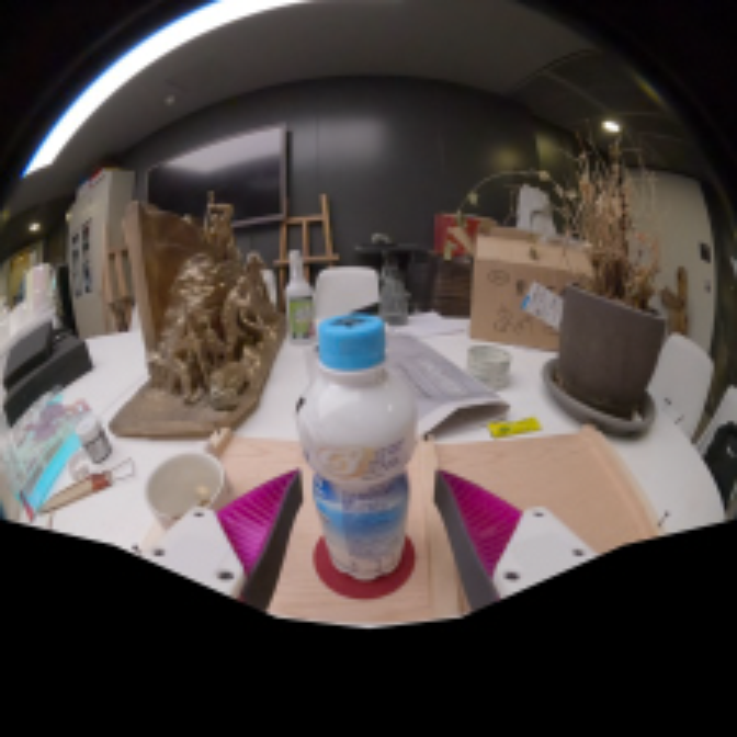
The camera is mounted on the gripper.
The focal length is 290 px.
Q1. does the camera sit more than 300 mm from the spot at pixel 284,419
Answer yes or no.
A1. Yes.

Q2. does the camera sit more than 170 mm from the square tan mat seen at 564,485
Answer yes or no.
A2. Yes.

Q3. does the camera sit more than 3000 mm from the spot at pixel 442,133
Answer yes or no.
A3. No.

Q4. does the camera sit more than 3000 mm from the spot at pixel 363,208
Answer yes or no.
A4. No.

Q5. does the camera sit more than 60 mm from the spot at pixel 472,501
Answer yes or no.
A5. Yes.

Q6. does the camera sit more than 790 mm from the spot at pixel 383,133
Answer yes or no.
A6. Yes.

